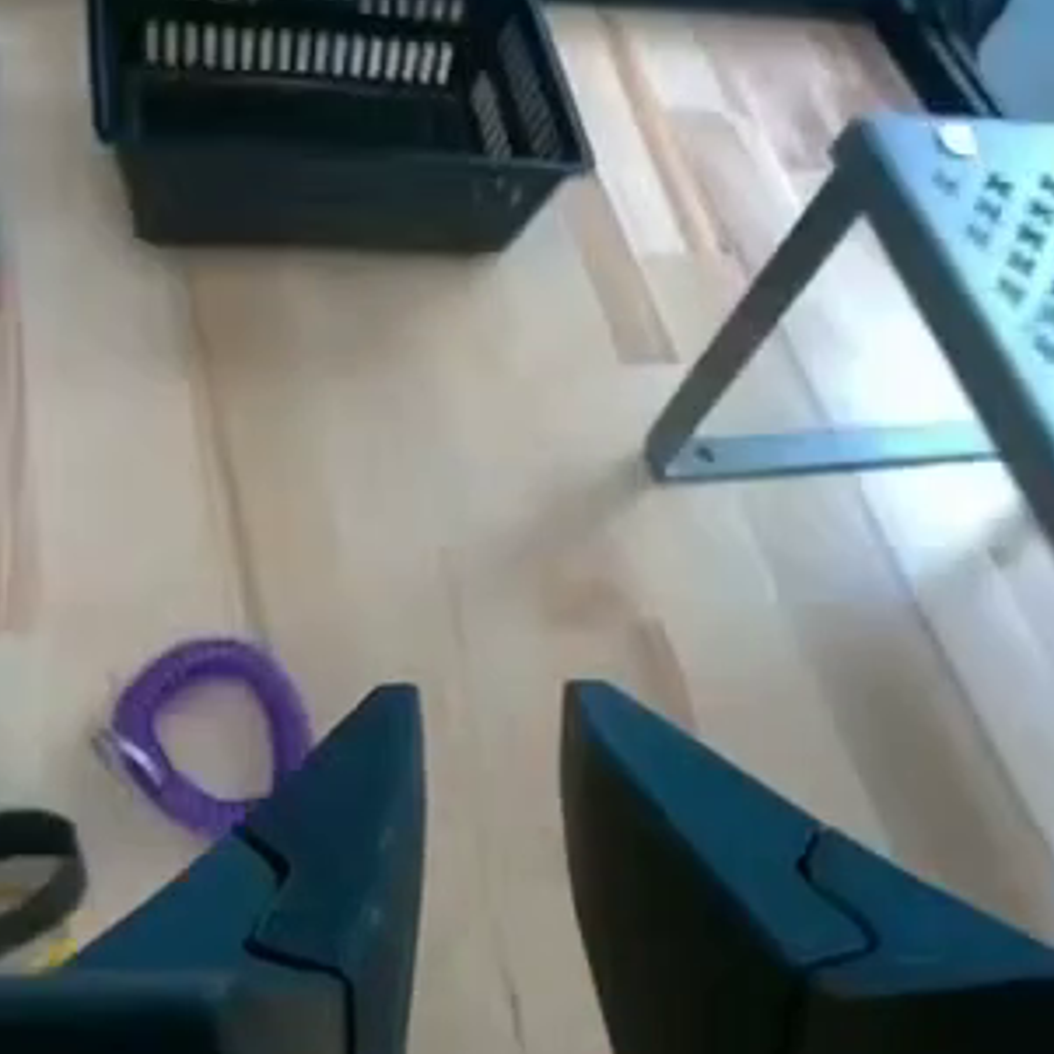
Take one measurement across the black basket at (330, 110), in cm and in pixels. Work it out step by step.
Actual size ≈ 15.4 cm
Opposite edges: (94, 88), (570, 100)
Size in pixels = √((570 − 94)² + (100 − 88)²) = 476 px
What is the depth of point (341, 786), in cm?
8.2
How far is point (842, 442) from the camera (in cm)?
39.9
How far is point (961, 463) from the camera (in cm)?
40.9
